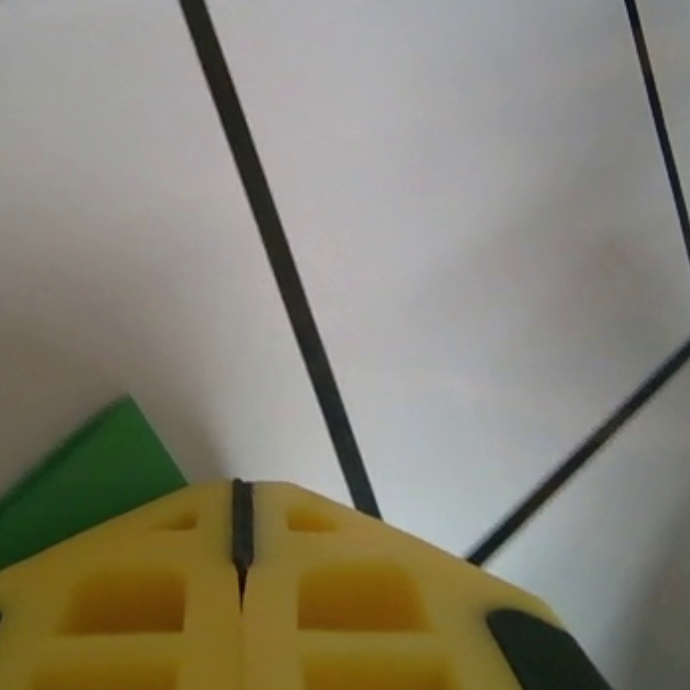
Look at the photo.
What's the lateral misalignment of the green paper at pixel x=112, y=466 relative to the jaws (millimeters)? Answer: left 15
